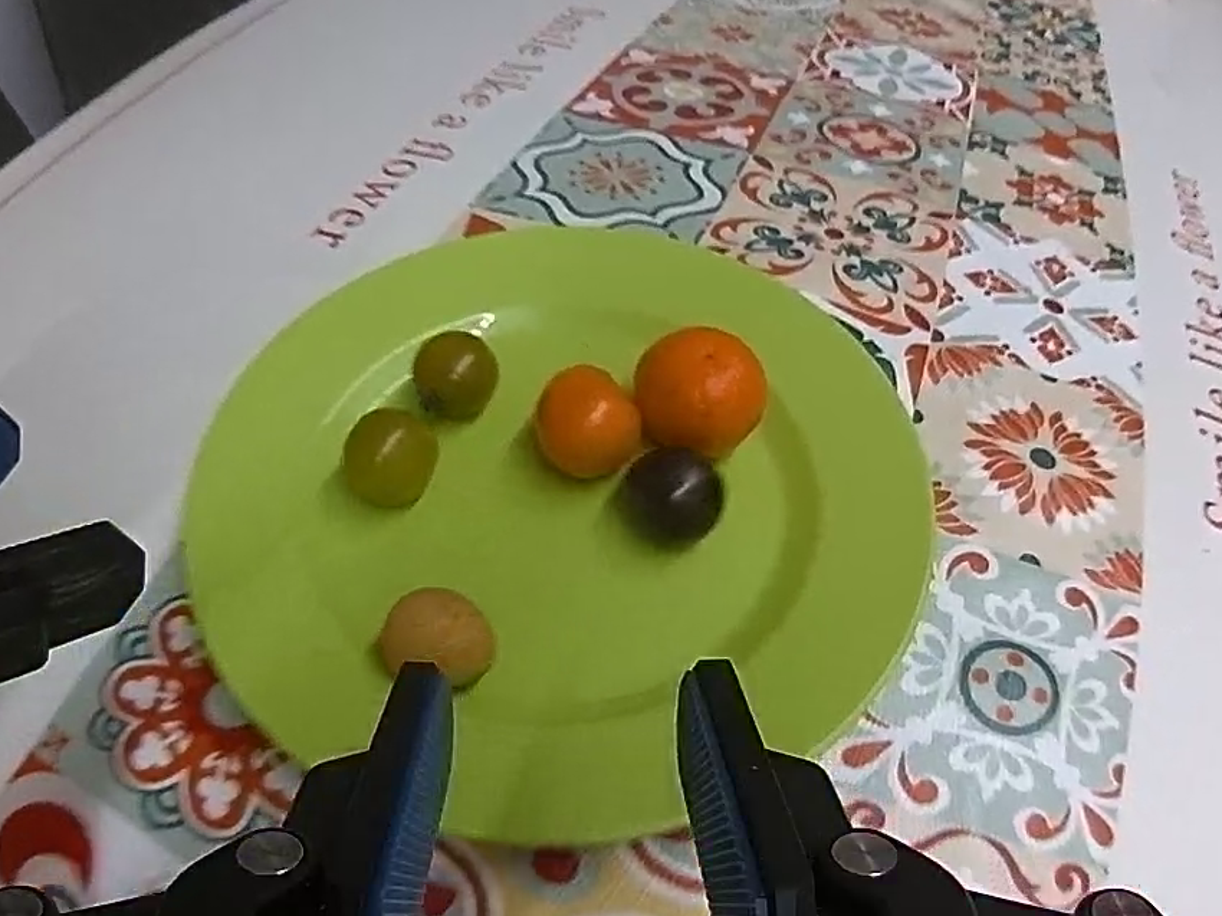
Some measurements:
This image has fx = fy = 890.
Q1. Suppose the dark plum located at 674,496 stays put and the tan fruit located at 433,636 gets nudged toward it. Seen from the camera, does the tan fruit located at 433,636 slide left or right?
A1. Right

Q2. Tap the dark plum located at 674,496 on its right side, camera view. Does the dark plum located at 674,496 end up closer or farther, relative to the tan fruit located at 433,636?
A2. Closer

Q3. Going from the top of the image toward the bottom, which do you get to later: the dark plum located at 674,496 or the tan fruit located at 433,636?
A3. The tan fruit

